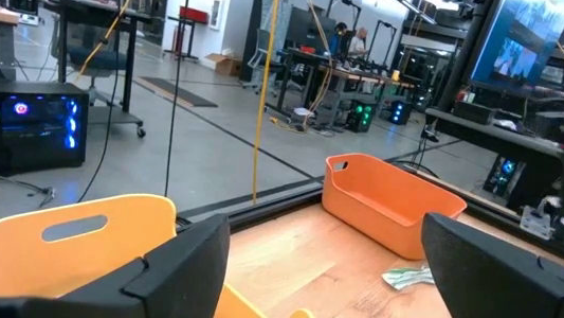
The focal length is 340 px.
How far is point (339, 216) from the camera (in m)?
0.54
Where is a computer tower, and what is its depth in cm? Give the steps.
Position in the image: (34, 112)
Endpoints: (33, 83), (33, 170)
Apparent size = 170 - 83 = 87 px
Actual size: about 46.4 cm
Depth = focal length * actual size / apparent size = 340 * 46.4 / 87 = 181.3 cm
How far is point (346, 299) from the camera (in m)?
0.37
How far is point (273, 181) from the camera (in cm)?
258.0
